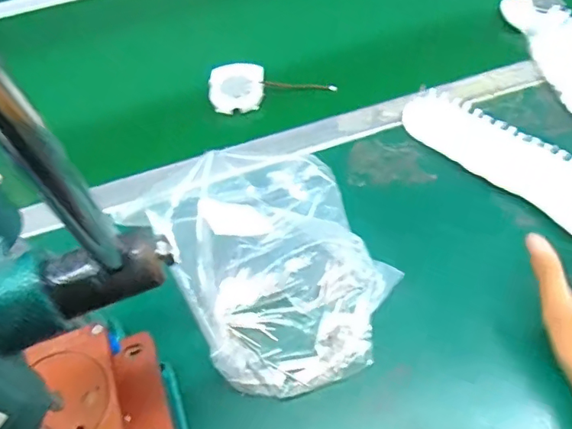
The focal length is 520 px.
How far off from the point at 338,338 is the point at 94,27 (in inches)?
21.87

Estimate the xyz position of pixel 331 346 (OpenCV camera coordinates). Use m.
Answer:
(0.037, 0.107, 0.415)

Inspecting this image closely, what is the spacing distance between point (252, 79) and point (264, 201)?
0.187 m

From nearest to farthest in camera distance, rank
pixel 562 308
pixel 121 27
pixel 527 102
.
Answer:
pixel 562 308 → pixel 527 102 → pixel 121 27

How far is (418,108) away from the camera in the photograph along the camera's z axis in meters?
0.548

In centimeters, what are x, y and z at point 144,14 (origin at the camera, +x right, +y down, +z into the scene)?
(-20.5, -29.0, 75.8)

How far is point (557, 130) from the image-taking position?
539 millimetres

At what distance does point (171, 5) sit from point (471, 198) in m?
0.538

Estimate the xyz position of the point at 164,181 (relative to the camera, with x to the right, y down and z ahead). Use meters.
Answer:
(-0.118, -0.032, 0.508)

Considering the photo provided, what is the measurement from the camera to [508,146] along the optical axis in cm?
50.2

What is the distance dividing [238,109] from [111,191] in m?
0.169

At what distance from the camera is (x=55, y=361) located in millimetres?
329

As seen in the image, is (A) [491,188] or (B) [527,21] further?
(B) [527,21]

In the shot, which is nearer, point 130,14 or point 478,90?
point 478,90

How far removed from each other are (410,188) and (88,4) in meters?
0.503

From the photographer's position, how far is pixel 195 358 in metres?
0.437

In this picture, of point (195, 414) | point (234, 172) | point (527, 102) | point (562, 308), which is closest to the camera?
point (562, 308)

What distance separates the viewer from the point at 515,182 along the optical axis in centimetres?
49.2

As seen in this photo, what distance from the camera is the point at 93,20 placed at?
28.04 inches

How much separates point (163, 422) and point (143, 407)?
0.017 metres

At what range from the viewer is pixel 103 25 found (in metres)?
0.728

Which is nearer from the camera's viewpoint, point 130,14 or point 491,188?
point 491,188

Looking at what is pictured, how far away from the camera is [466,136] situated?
1.706 feet
